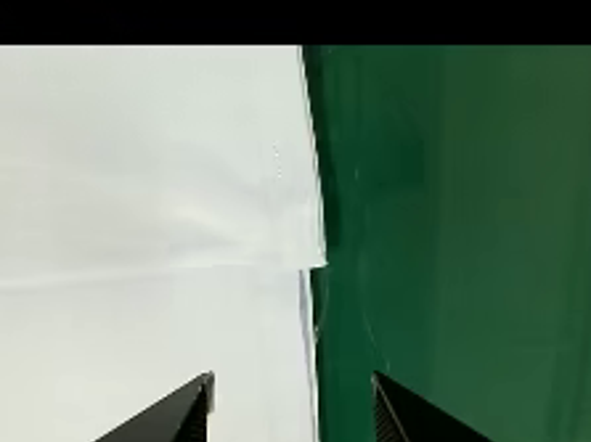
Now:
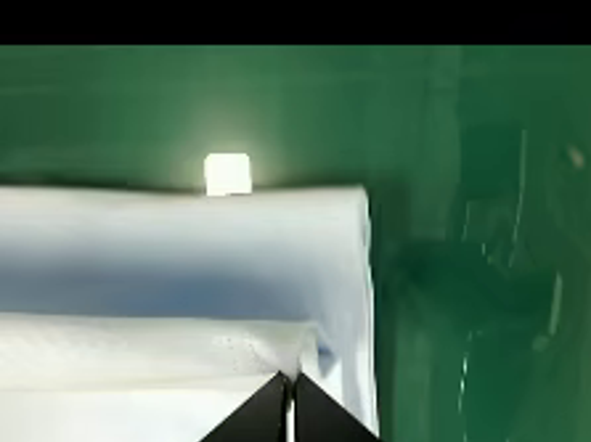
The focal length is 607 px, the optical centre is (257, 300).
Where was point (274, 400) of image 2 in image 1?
on the gripper
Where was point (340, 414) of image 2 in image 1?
on the gripper
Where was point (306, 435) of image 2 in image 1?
on the gripper
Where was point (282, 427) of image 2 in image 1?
on the gripper
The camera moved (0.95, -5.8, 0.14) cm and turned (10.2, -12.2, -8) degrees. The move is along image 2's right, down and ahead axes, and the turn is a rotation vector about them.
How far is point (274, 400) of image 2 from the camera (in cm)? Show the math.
In image 1: it moves with the camera, so can't triangulate
Estimated depth: about 14.4 cm
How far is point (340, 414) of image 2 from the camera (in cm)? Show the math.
In image 1: it moves with the camera, so can't triangulate
Estimated depth: about 13.8 cm
